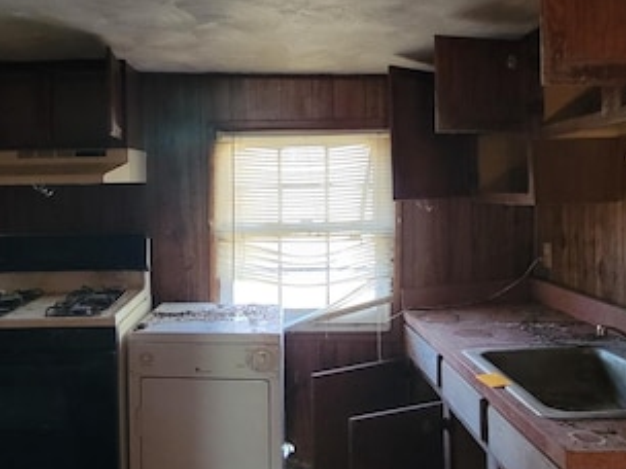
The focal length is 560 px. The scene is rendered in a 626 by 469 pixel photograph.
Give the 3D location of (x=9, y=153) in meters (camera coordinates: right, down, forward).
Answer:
(-1.35, -0.36, 2.32)

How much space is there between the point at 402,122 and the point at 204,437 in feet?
5.05

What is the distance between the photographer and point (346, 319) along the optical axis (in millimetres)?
3003

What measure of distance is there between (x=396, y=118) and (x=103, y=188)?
1543mm

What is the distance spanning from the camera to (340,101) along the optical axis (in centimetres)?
287

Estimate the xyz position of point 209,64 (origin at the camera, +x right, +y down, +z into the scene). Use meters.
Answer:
(-0.51, -0.83, 2.60)

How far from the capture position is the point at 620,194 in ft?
7.17

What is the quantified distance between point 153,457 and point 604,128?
80.2 inches

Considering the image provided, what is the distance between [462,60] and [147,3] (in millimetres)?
1208

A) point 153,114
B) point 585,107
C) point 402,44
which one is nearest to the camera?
point 585,107

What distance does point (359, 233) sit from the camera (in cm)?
296

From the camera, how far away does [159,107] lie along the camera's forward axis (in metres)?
2.81

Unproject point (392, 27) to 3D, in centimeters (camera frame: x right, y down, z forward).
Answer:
(29, -79, 207)

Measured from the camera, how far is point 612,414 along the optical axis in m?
1.49

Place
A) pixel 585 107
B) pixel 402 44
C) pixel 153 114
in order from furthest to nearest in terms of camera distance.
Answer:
1. pixel 153 114
2. pixel 402 44
3. pixel 585 107

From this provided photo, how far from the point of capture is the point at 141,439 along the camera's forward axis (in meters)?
2.25

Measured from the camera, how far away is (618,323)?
7.22 ft

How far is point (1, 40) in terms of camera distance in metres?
2.03

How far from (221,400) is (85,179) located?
3.58ft

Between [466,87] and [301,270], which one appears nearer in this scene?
[466,87]

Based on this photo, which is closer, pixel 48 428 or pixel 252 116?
pixel 48 428

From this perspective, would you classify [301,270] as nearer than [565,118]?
No

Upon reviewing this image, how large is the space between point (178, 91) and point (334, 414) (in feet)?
5.80
